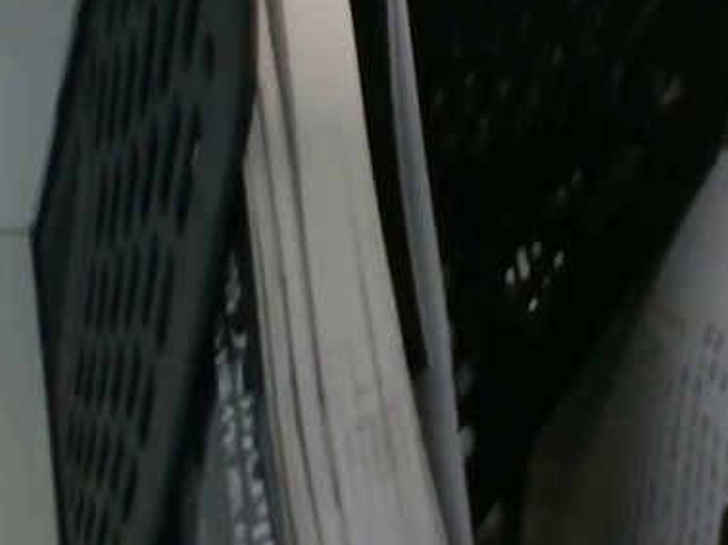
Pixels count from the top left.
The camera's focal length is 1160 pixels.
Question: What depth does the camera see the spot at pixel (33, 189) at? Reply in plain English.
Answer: The depth at the spot at pixel (33, 189) is 43.2 cm.

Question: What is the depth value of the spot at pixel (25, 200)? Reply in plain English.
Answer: The estimated depth of the spot at pixel (25, 200) from the camera is 43.5 cm.

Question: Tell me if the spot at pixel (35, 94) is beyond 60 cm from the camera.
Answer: nope

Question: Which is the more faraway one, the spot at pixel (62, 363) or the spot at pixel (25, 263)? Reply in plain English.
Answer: Between the spot at pixel (25, 263) and the spot at pixel (62, 363), the one that lies farther from the camera is the spot at pixel (25, 263).

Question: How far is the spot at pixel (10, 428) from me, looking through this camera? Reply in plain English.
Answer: Judging by eye, the spot at pixel (10, 428) is 41.0 cm from the camera.

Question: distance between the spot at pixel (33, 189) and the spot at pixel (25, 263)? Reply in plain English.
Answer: In the real scene, the spot at pixel (33, 189) and the spot at pixel (25, 263) are separated by 2.8 cm, point to point.

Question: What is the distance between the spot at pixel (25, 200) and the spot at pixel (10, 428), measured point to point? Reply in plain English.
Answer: distance from the spot at pixel (25, 200) to the spot at pixel (10, 428) is roughly 8.5 cm

